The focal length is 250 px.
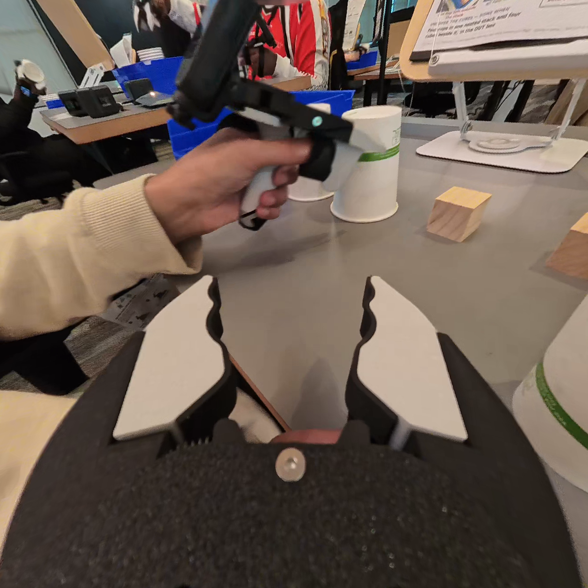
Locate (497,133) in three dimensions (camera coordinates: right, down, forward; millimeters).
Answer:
(398, -313, 481)

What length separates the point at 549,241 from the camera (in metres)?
0.25

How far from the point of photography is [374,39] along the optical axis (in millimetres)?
1078

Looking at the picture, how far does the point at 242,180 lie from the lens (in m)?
0.21

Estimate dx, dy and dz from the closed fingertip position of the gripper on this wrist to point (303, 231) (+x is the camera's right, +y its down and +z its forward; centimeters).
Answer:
(1.3, -7.1, 17.3)

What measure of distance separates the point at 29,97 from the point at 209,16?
6.839 feet

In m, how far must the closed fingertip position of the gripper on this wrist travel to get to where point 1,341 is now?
0.35

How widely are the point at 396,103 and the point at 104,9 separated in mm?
3603

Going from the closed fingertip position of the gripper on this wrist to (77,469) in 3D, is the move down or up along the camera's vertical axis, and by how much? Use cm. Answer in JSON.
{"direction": "down", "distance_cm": 4.6}

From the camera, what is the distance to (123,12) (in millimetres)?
2577

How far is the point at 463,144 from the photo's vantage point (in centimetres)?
46.7

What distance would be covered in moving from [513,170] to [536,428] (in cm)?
41.1

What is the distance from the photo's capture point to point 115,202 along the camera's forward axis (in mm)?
204

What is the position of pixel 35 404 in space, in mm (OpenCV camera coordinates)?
(-192, 82, 184)

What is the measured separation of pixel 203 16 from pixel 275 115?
0.07 m

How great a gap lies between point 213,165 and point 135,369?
0.18 meters

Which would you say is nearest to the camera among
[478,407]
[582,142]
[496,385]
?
[478,407]

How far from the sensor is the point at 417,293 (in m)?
0.22

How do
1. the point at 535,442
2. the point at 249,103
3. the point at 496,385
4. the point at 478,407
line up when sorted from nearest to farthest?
the point at 478,407, the point at 535,442, the point at 496,385, the point at 249,103

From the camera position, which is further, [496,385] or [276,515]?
[496,385]

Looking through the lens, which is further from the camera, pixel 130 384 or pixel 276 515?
pixel 130 384

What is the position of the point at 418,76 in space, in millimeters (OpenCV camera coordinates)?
(197, -343, 389)

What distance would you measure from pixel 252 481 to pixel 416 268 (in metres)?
0.24

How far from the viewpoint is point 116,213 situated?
0.669 ft

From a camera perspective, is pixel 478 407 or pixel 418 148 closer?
pixel 478 407

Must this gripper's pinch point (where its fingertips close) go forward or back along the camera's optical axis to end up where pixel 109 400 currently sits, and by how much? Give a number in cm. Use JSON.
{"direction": "back", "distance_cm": 7.9}

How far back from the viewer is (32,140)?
1.54 m
